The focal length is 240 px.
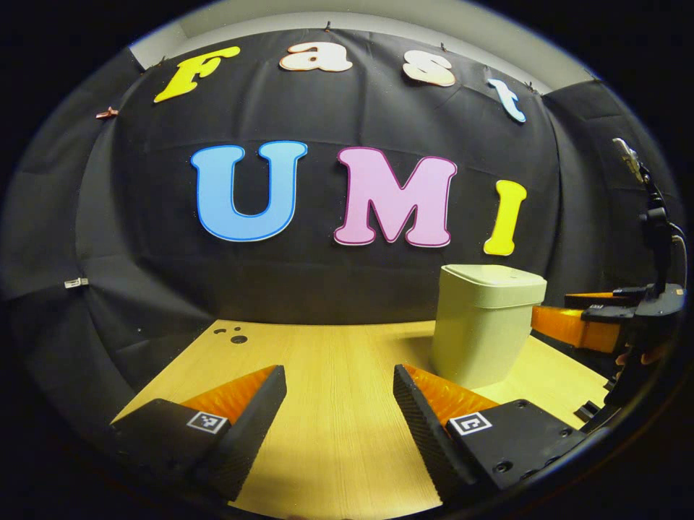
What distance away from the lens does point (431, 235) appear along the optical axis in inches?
25.88

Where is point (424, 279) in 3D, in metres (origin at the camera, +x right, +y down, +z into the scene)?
(0.250, 0.068, 0.712)

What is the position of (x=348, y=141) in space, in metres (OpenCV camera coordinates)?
(0.009, -0.380, 0.574)

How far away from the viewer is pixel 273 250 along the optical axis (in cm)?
63.6

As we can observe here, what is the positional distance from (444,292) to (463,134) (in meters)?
0.59

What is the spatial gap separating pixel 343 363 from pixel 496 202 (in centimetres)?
75.7

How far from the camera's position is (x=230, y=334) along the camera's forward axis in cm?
65.7

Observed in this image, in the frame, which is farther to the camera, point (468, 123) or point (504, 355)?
point (468, 123)

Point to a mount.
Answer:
[650,217]

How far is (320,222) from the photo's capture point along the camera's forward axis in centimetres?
62.8

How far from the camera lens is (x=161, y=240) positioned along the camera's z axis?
0.56 metres

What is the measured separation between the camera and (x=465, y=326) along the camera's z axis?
371 millimetres

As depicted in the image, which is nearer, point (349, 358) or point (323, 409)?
point (323, 409)

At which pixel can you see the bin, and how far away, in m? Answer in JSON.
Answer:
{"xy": [487, 325], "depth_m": 0.334}

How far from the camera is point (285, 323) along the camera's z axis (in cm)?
74.0

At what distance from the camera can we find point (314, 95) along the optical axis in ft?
1.72

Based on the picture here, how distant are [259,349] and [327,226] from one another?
0.45 meters

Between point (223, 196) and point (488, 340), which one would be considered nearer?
point (488, 340)

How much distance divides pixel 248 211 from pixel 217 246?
6.01 inches
